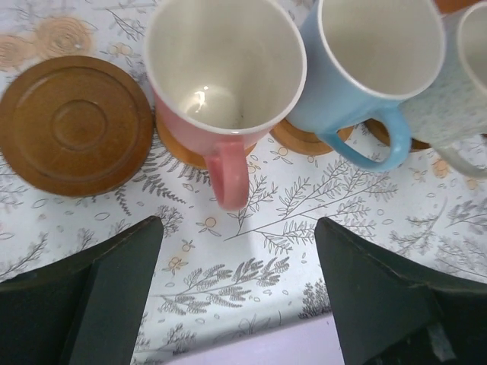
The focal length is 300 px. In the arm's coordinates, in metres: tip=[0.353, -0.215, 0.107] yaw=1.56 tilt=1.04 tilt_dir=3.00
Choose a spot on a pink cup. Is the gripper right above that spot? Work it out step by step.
Pink cup: at (225, 60)
Going straight down, the gripper lands at: (215, 226)
Error right in the picture ≈ -0.001 m
Error up in the picture ≈ 0.112 m
Picture right, in the arm's axes = (cos(yaw), sin(yaw)) = (cos(1.56), sin(1.56)) = (0.011, 1.000)
Picture up, in the arm's axes = (-sin(yaw), cos(yaw)) = (-1.000, 0.011)
Move = error right · picture right + error up · picture up = -0.001 · (0.011, 1.000) + 0.112 · (-1.000, 0.011) = (-0.112, 0.000) m
New position = tip + move = (0.353, -0.215) + (-0.112, 0.000) = (0.241, -0.215) m
Length of the move = √((-0.112)² + 0.000²) = 0.112 m
Lined up (within 0.02 m)? 0.112 ≥ 0.02, so no
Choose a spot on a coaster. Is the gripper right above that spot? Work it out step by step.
Coaster: at (77, 123)
Going straight down, the gripper lands at: (215, 226)
Error right in the picture ≈ -0.107 m
Error up in the picture ≈ 0.078 m
Picture right, in the arm's axes = (cos(yaw), sin(yaw)) = (cos(1.56), sin(1.56)) = (0.011, 1.000)
Picture up, in the arm's axes = (-sin(yaw), cos(yaw)) = (-1.000, 0.011)
Move = error right · picture right + error up · picture up = -0.107 · (0.011, 1.000) + 0.078 · (-1.000, 0.011) = (-0.079, -0.106) m
New position = tip + move = (0.353, -0.215) + (-0.079, -0.106) = (0.274, -0.321) m
Length of the move = √((-0.079)² + (-0.106)²) = 0.132 m
Lined up (within 0.02 m)? 0.132 ≥ 0.02, so no
